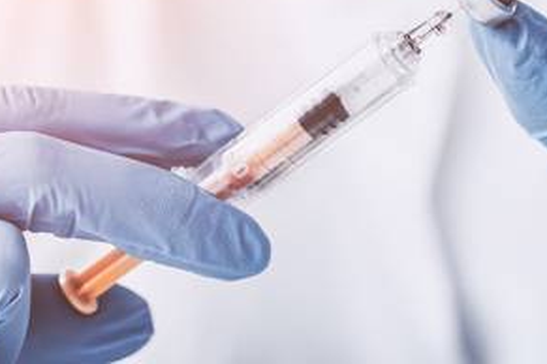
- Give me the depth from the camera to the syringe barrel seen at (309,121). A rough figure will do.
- 33 cm
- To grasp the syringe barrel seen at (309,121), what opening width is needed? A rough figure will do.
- 1 cm
